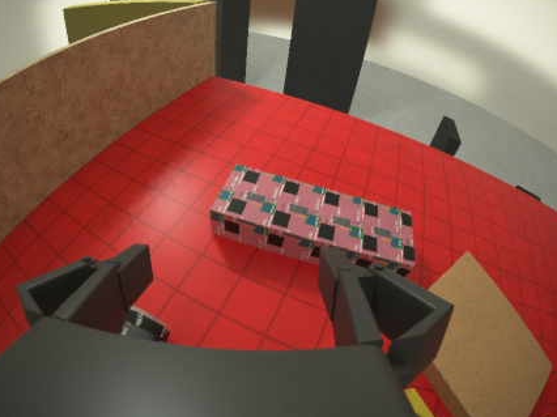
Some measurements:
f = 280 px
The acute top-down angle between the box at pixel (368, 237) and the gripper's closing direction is 16°.
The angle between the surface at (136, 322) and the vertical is 63°.
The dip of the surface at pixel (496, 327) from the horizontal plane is 0°.
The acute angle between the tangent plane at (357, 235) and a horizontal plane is 0°.
